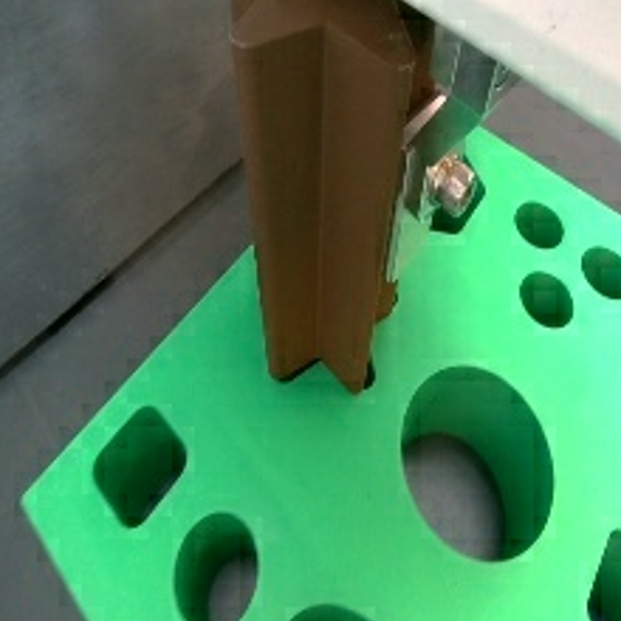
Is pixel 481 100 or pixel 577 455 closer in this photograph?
pixel 481 100

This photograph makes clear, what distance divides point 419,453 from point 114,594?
0.422 ft

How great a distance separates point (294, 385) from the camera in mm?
166

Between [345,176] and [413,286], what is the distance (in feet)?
0.264

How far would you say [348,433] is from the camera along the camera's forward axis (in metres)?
0.158

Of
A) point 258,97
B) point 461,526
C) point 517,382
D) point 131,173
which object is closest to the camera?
point 258,97

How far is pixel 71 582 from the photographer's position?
0.140 metres

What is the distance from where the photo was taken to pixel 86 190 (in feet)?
0.781

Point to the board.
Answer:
[309, 481]

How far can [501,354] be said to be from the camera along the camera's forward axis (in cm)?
16.9

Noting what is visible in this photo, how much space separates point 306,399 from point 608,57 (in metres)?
0.124

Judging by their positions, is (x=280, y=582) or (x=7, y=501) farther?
(x=7, y=501)

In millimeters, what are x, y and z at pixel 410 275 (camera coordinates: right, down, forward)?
(42, -11, 186)

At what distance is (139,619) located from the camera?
13.5cm

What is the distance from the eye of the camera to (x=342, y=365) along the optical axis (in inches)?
6.29

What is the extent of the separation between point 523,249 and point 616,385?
0.178ft

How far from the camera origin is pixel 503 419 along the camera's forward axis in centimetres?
17.5

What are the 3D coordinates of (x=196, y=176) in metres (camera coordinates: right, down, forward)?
(-0.069, -0.061, 0.269)
